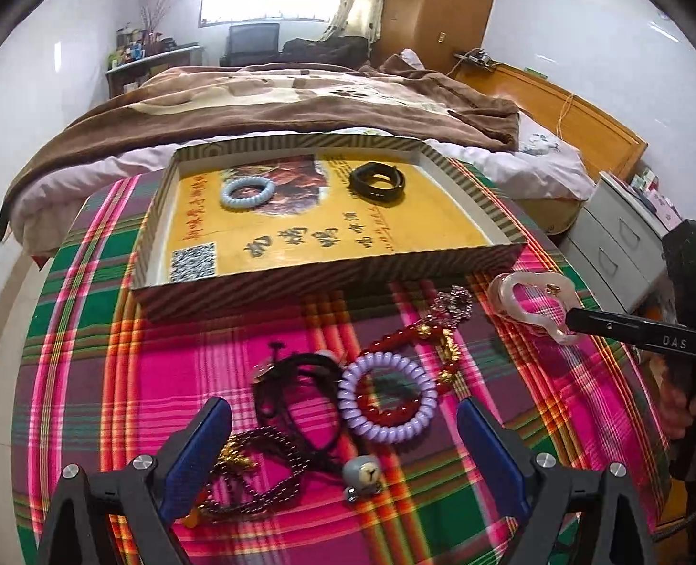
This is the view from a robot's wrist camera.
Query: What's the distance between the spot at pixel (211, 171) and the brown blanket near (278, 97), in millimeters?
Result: ~633 mm
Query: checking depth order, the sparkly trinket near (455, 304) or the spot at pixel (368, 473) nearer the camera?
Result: The spot at pixel (368, 473)
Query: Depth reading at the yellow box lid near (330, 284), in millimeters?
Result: ~197 mm
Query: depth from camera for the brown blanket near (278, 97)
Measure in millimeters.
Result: ~757 mm
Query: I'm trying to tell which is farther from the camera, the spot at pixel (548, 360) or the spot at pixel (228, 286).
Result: The spot at pixel (548, 360)
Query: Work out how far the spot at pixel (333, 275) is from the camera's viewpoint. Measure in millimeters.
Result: ~190 mm
